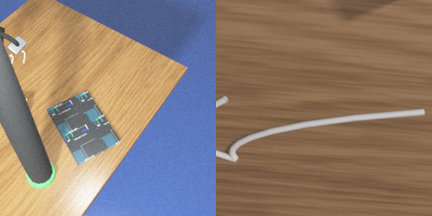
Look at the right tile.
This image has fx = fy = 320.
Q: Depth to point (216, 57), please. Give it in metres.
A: 0.288
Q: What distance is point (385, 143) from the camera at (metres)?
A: 0.316
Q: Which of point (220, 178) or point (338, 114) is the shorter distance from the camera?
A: point (338, 114)
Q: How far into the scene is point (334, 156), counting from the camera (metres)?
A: 0.327
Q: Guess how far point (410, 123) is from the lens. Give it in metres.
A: 0.303
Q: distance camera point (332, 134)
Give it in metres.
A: 0.315
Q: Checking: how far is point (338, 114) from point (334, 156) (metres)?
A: 0.050
